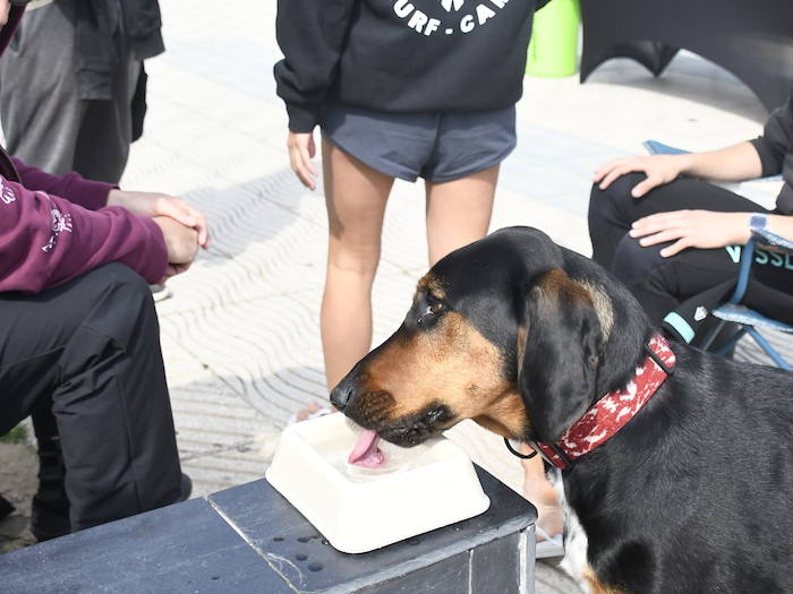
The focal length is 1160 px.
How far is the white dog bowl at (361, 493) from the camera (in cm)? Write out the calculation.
Edge pixels: (267, 482), (481, 482)
Physical size: about 37.1 cm
Size in the image = 481 - 267 = 214 px
Distance = focal length * physical size / size in the image = 1160 * 37.1 / 214 = 201.1 cm
